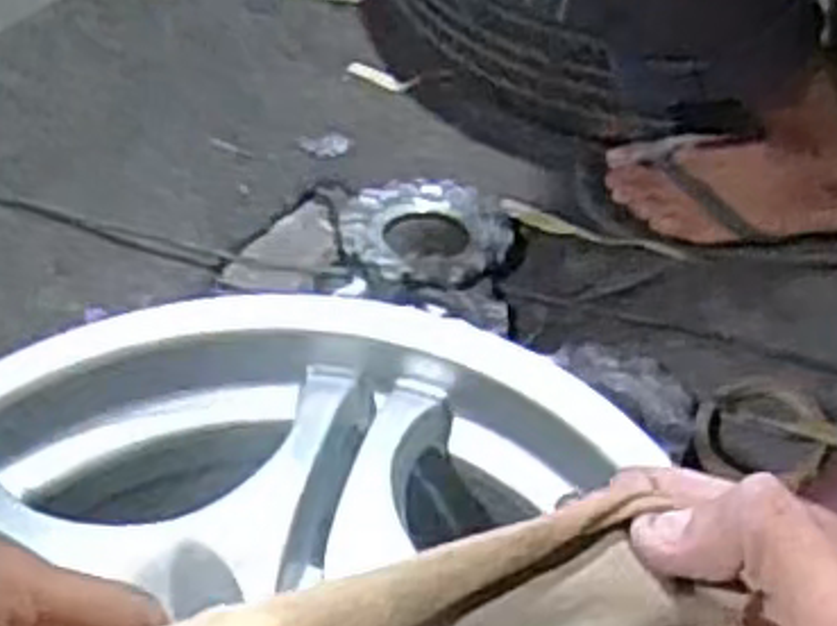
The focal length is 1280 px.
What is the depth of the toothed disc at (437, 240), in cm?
103.6
